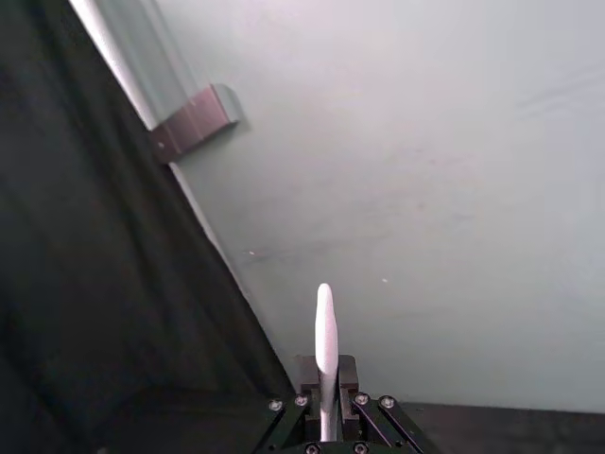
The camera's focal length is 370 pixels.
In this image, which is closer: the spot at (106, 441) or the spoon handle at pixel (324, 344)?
spoon handle at pixel (324, 344)

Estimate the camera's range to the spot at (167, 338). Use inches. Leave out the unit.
38.0

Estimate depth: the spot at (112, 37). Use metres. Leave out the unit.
0.893

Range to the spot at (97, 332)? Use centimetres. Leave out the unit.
87.8

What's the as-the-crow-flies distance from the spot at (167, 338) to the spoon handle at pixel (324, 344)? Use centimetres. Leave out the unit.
92.3

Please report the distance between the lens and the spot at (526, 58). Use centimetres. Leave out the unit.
53.6

